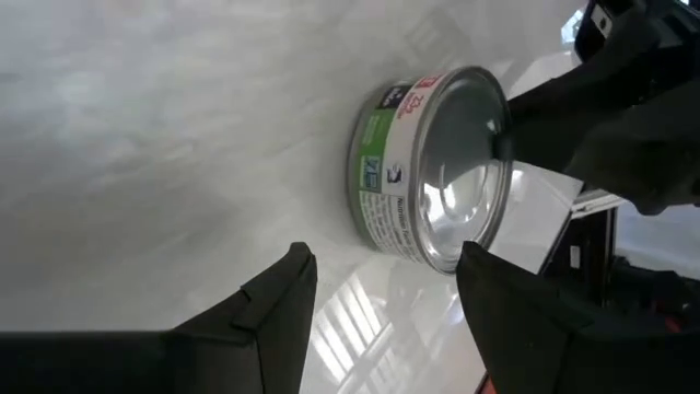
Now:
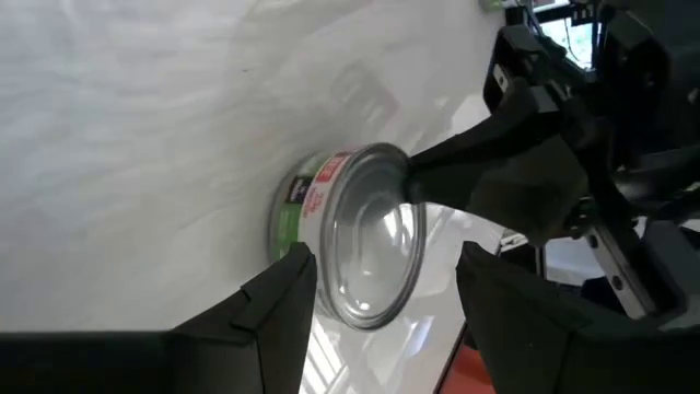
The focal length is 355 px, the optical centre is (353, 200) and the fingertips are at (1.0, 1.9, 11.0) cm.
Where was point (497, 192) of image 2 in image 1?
[600, 151]
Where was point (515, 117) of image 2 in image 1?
[627, 54]
